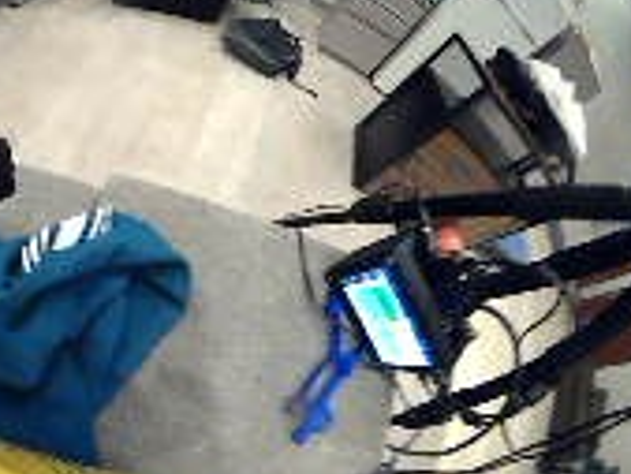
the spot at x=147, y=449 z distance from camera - 0.161 m.
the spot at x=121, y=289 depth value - 0.166 m.
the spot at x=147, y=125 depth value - 0.896 m.
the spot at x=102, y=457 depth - 0.135 m.
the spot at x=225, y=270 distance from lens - 0.259 m.
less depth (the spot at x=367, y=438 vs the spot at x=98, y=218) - The spot at x=98, y=218.
